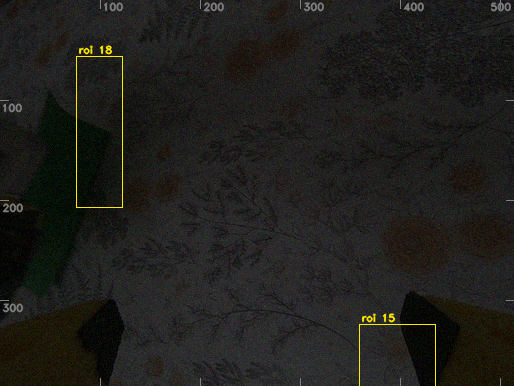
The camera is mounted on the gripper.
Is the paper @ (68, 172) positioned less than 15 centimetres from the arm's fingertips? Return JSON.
{"answer": false}

